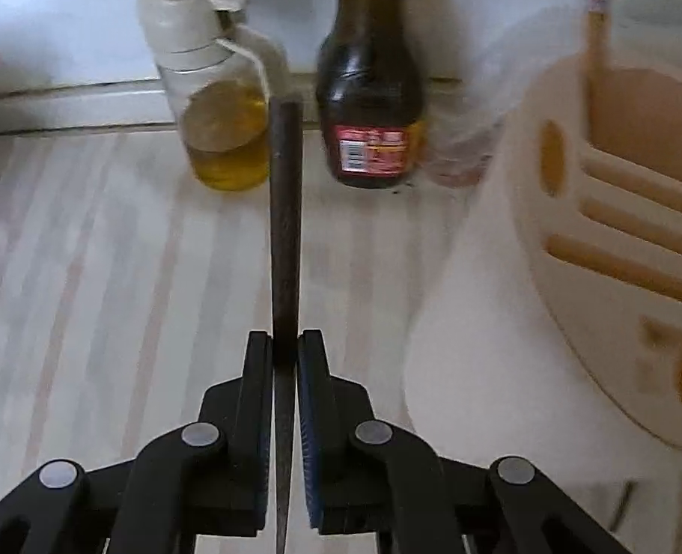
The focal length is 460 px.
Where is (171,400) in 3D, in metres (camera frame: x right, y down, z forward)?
(-0.115, 0.089, 0.297)

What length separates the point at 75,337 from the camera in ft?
1.027

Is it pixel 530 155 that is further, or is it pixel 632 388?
pixel 530 155

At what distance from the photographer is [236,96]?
27.4 centimetres

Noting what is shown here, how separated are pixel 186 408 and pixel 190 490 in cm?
25.0

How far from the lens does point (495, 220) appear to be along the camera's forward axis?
0.125 m

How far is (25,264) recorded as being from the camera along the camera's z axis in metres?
0.336

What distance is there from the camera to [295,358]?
4.61 inches

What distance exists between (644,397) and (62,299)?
379 mm

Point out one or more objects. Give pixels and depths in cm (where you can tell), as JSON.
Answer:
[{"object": "dark chopstick", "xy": [283, 232]}, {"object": "striped counter mat", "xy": [98, 284], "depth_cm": 33.0}, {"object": "utensil holder", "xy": [674, 284], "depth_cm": 10.6}]

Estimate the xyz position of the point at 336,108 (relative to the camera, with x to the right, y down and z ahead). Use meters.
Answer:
(-0.001, -0.104, 0.272)

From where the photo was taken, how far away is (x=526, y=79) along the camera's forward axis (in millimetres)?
286

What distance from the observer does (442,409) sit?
0.212 metres

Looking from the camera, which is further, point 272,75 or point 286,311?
point 272,75

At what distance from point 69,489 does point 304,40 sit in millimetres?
332

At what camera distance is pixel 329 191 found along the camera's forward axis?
359 millimetres

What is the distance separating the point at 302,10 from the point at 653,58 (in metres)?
0.239

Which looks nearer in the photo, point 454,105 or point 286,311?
point 286,311
